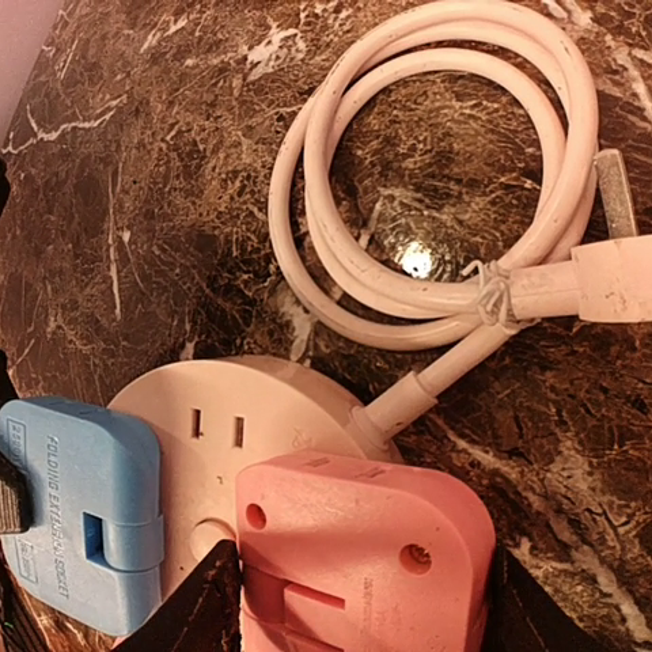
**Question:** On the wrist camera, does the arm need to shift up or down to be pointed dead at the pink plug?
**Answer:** up

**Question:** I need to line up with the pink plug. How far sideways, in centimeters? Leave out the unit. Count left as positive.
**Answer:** -0.1

